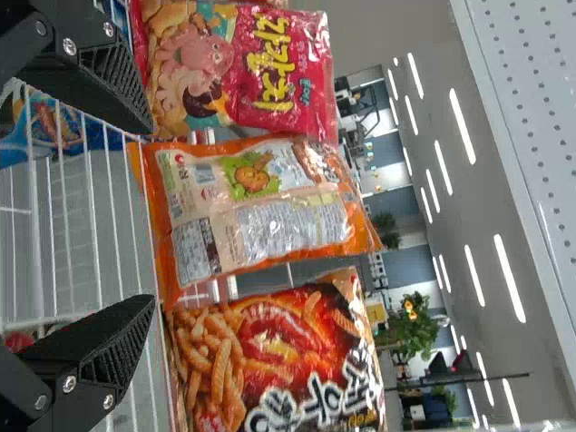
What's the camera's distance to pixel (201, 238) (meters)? approximately 0.321m
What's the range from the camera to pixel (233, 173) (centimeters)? approximately 35.2cm
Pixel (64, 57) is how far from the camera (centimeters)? approximately 10.2cm
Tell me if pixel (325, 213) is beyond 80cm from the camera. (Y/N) N
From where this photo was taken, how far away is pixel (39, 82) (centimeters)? approximately 11.9cm
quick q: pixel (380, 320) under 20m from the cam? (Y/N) Y
